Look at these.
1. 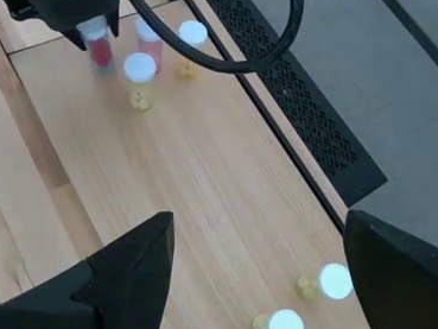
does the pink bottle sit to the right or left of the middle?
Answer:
Left
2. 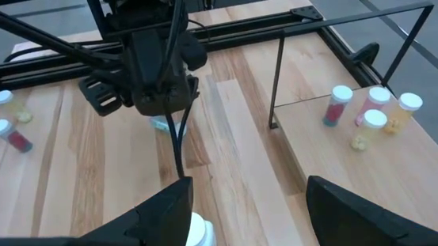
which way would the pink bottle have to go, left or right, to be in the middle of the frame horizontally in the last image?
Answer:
Left
